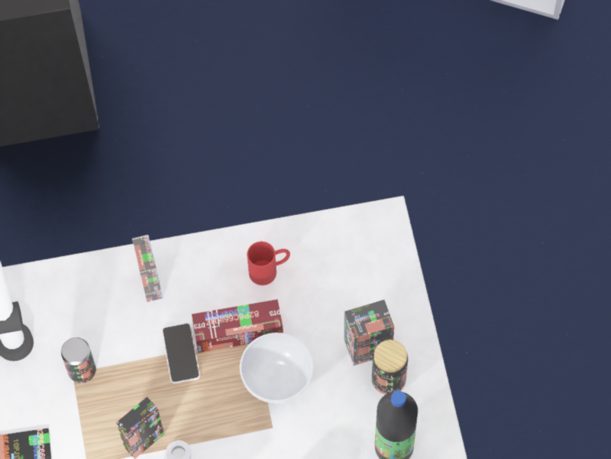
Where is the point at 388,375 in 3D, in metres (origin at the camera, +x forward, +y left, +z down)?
(3.953, -0.182, 0.320)

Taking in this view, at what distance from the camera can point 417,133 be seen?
5372 millimetres

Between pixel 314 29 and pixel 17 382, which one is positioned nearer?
pixel 17 382

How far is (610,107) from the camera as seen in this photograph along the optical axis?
5.402 metres

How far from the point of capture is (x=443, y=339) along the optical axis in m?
5.082

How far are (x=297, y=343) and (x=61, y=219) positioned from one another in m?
1.414

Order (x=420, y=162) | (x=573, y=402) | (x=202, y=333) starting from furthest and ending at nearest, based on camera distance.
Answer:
1. (x=420, y=162)
2. (x=573, y=402)
3. (x=202, y=333)

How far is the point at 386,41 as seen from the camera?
5.514 metres

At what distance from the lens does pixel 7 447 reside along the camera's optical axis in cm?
401.7

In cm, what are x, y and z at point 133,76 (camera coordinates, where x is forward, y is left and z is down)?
(547.4, 52.5, -46.7)

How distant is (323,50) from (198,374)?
169.0cm

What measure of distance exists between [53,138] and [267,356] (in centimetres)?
155.4

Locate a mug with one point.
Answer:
[263, 262]

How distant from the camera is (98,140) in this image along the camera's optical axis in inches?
211.73

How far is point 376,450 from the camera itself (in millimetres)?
3994

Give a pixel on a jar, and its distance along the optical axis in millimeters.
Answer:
(389,366), 3936 millimeters

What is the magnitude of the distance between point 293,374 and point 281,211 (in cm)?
123.9

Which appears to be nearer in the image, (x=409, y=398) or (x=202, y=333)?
(x=409, y=398)

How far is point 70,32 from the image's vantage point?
4897 mm
